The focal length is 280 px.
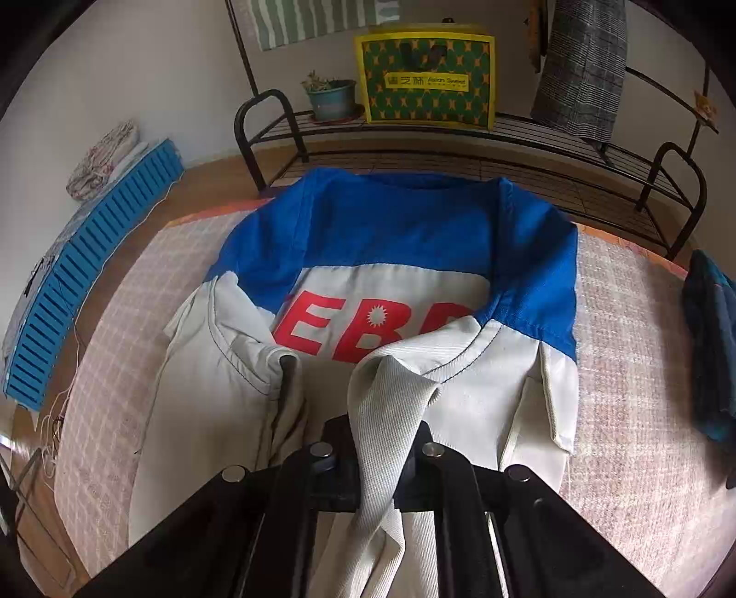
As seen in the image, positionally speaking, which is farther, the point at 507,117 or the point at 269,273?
the point at 507,117

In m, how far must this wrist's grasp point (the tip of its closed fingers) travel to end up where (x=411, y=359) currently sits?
0.027

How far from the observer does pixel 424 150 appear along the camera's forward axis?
0.886m

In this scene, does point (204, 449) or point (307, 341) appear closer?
point (204, 449)

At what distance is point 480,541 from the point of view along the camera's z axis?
42 millimetres

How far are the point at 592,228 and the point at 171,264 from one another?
20.82 inches

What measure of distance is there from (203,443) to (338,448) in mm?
115

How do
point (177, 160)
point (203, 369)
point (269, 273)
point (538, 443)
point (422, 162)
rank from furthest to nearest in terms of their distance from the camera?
1. point (177, 160)
2. point (422, 162)
3. point (269, 273)
4. point (203, 369)
5. point (538, 443)

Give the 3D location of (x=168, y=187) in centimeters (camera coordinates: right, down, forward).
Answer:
(-127.9, -82.7, 130.3)

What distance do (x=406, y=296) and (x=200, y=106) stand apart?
65.68 inches

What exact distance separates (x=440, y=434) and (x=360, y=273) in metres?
0.137

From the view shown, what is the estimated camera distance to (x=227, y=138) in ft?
3.909

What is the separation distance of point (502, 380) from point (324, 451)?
111mm

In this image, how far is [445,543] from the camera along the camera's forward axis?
44 mm

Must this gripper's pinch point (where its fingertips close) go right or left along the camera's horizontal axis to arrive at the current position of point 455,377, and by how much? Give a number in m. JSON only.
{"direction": "right", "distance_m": 0.044}

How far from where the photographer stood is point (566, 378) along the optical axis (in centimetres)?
13.7

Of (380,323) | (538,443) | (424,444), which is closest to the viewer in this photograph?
(424,444)

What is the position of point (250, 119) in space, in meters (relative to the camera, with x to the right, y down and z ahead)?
(-0.604, -1.003, 1.071)

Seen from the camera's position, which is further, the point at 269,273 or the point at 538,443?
the point at 269,273

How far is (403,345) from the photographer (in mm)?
139

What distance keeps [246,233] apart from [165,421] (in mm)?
192

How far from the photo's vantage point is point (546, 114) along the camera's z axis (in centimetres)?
38.0

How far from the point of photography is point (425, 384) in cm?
9.7

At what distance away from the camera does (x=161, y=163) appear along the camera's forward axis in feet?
3.935

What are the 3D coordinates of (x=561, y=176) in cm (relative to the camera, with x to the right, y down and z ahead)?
(68.8, -51.4, 75.2)

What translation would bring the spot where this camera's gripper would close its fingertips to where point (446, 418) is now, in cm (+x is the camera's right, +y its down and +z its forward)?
(3.9, 1.7, 1.2)

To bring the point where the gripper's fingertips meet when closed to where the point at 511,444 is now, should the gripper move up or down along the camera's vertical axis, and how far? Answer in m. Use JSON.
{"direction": "down", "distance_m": 0.033}
